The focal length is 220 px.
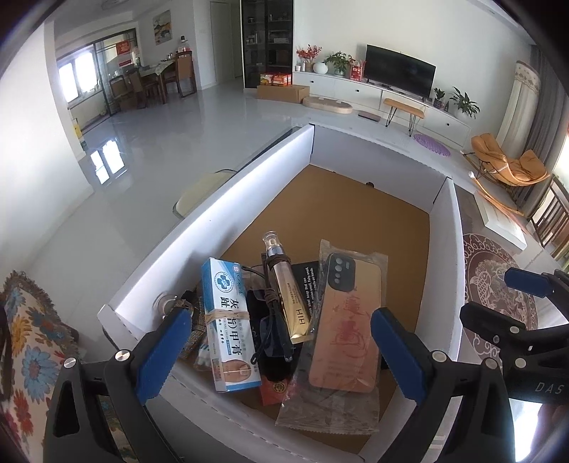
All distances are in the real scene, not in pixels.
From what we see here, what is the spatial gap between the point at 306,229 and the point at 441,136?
2.899 meters

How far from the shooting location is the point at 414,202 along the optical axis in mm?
388

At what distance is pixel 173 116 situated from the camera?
2.355 meters

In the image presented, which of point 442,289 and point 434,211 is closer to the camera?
point 442,289

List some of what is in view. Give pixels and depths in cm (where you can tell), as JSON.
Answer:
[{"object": "gold tube", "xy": [284, 285], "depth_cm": 21.0}, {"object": "phone case", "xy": [344, 320]}, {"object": "cream carton", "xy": [227, 320]}, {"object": "box", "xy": [198, 228], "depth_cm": 24.0}]

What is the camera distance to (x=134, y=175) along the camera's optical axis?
4.887 ft

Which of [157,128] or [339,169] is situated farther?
[157,128]

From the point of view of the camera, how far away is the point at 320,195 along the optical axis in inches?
15.73

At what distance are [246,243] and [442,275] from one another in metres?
0.286

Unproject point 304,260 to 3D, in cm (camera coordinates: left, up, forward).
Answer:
(-3.7, -2.0, 31.2)

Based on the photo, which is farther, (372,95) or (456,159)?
(372,95)

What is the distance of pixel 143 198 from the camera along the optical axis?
128.4cm

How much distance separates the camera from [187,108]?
8.231 ft

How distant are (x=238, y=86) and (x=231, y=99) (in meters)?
0.946

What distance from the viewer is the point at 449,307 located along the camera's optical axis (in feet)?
0.576

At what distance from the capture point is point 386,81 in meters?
1.942

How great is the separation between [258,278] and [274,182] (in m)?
0.171

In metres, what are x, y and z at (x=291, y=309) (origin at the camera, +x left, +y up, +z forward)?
(-0.011, -0.057, 0.194)
